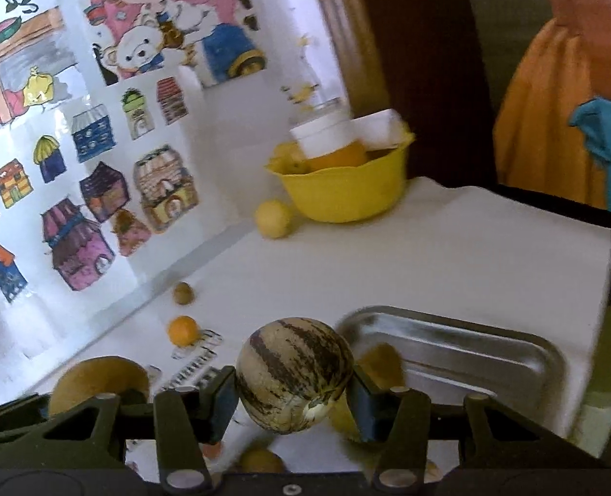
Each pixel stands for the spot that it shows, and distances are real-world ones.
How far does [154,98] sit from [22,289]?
0.294 meters

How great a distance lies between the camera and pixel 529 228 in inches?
15.35

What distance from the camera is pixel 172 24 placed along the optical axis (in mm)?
408

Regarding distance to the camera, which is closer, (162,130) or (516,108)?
(162,130)

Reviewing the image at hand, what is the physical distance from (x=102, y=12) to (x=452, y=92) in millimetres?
622

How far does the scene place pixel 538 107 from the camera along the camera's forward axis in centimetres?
52.3

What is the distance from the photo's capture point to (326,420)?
25.5cm

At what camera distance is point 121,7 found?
1.152ft

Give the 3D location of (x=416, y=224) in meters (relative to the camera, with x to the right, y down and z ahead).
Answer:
(0.145, -0.033, 0.462)

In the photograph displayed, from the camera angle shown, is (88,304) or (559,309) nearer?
(559,309)

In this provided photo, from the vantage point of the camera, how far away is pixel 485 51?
539mm

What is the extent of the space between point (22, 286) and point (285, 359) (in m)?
0.403

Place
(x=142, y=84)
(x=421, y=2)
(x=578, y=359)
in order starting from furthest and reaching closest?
(x=421, y=2) → (x=142, y=84) → (x=578, y=359)

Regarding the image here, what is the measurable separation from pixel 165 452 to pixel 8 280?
1.395ft

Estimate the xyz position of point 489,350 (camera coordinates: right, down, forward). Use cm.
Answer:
(14.8, 7.8, 25.4)

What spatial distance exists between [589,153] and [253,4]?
2.038 feet

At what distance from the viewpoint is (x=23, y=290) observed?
342 millimetres

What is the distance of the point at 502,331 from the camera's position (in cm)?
25.3

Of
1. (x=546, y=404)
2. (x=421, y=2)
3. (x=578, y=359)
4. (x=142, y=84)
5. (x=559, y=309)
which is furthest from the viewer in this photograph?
(x=421, y=2)

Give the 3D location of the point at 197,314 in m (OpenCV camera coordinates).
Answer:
(-0.131, 0.079, 0.420)

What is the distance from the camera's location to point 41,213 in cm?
34.4

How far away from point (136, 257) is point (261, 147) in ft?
0.836

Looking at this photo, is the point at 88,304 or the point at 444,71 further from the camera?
the point at 444,71
